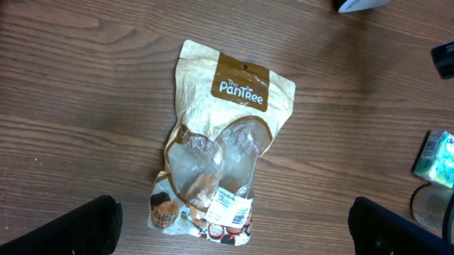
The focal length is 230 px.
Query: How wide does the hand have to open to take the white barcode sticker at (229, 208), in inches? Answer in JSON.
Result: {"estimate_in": 1.7}
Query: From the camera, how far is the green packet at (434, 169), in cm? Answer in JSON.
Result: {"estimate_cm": 34.1}
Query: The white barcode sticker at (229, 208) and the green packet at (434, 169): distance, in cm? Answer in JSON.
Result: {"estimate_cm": 31.8}
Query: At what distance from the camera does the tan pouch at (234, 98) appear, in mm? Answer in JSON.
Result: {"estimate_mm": 261}
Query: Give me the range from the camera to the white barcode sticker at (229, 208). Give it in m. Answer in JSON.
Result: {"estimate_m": 0.266}
